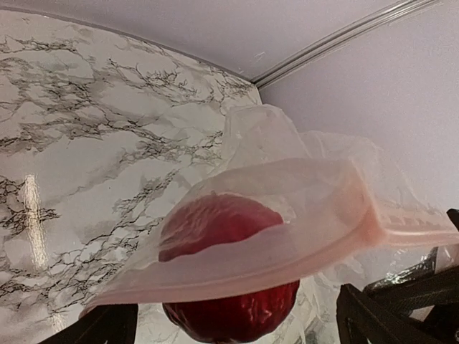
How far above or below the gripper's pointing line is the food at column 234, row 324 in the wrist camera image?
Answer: 0.4cm down
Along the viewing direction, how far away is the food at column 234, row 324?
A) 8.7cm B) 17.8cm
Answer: A
